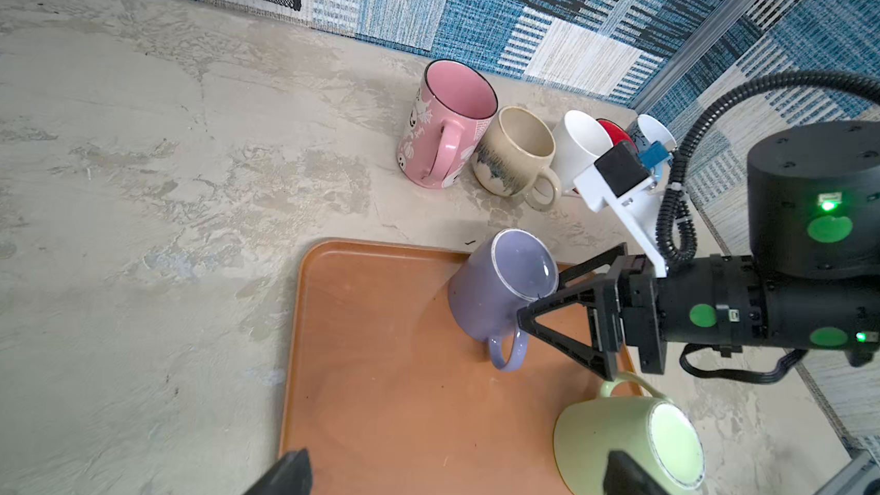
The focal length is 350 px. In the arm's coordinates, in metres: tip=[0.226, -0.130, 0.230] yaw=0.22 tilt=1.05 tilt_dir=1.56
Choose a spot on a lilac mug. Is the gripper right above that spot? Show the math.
Lilac mug: pixel (481, 299)
Going straight down, the gripper lands at: (344, 455)
Gap right in the image: about 0.100 m
Gap up in the image: about 0.118 m
Image right, in the arm's axes = (cos(yaw), sin(yaw)) = (cos(0.22), sin(0.22)) = (0.976, 0.218)
Image up, in the arm's axes = (-sin(yaw), cos(yaw)) = (-0.218, 0.976)
Move = gap right * image right + gap up * image up = 0.100 * (0.976, 0.218) + 0.118 * (-0.218, 0.976) = (0.072, 0.137) m
Goal = tip + move = (0.226, -0.130) + (0.072, 0.137) = (0.298, 0.007) m
Length of the move = sqrt(0.072^2 + 0.137^2) = 0.155 m
Lined up (within 0.02 m)? 0.155 >= 0.02, so no
